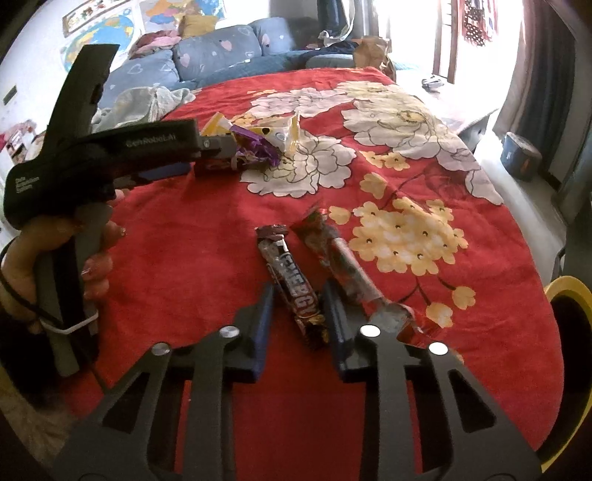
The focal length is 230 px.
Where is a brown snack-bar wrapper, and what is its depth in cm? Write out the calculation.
Location: (286, 266)
Opposite edges: (280, 290), (306, 278)
Apparent span = √((306 − 280)² + (290 − 278)²) = 29 px
Physical span ≈ 1.5 cm
Depth = focal length × physical span / apparent span = 230 × 1.5 / 29 = 11.9 cm
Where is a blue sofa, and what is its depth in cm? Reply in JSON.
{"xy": [218, 51], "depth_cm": 173.7}
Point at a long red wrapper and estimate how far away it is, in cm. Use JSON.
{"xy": [343, 266], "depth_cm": 10.8}
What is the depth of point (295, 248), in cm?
13.8
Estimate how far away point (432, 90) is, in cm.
83.0
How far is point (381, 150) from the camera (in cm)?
20.6
